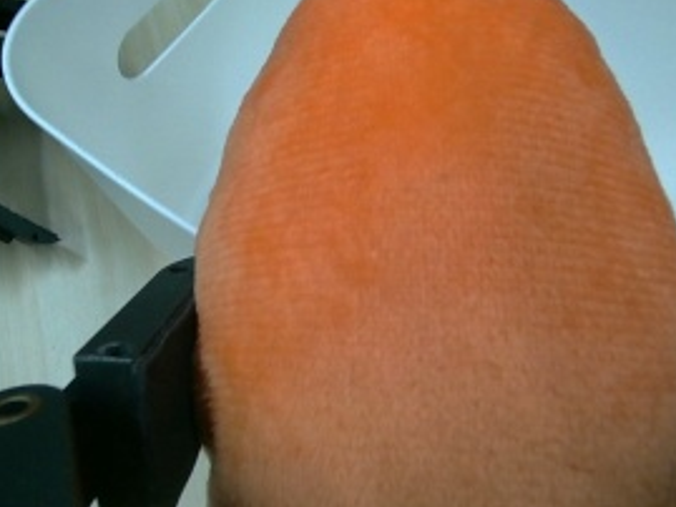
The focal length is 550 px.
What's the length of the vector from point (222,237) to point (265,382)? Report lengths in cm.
2.0 centimeters.

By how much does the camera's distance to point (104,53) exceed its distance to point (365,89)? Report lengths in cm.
14.7 centimeters.

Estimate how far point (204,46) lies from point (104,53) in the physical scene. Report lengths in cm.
6.6 centimeters.

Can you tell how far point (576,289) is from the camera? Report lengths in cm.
6.2 centimeters.

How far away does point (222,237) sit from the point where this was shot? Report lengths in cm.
7.3 centimeters.

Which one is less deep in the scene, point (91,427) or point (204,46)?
Point (91,427).

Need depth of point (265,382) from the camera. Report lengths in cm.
6.7 centimeters.

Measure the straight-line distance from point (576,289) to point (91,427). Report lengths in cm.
6.1 centimeters.

